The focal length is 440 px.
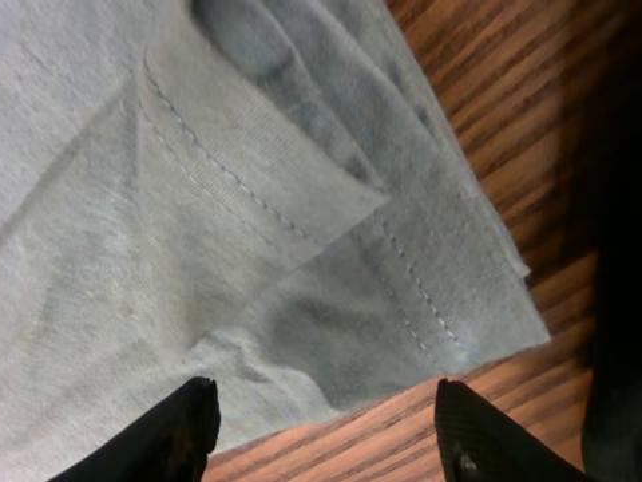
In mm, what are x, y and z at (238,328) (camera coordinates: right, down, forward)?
(-20, 22, 108)

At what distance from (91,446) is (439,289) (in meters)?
0.124

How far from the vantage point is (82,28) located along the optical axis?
83mm

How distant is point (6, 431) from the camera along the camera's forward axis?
0.144 m

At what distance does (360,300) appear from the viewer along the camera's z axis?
10.0 cm

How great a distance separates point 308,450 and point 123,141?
3.94 inches

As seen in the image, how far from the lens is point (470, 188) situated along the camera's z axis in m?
0.088

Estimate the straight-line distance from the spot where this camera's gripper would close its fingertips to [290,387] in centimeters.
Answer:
2.2

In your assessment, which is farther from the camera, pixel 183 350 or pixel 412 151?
pixel 183 350

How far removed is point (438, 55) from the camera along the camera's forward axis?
0.261 feet

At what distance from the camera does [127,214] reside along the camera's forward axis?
0.328 feet

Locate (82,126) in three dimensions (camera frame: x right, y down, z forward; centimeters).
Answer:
(-5.1, -2.4, 9.3)

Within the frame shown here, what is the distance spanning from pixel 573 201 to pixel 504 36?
0.117 feet

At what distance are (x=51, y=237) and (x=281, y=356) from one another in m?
0.064

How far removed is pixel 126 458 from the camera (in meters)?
0.059

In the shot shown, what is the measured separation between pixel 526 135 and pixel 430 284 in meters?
0.036

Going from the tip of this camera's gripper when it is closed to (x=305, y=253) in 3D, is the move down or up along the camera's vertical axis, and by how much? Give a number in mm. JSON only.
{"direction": "up", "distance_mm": 32}

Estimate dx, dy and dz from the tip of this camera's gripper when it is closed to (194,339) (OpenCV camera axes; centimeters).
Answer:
(-3.3, -0.9, 1.7)

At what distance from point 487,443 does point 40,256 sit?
109 millimetres

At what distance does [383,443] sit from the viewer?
12.4cm

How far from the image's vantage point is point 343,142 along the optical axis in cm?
8.6

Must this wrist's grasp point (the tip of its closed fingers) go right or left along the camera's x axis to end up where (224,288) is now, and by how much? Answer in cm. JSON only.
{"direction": "left", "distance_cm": 2.4}

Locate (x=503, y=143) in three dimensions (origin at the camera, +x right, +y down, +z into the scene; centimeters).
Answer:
(3.6, -1.9, 8.5)

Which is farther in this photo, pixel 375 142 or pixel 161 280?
pixel 161 280
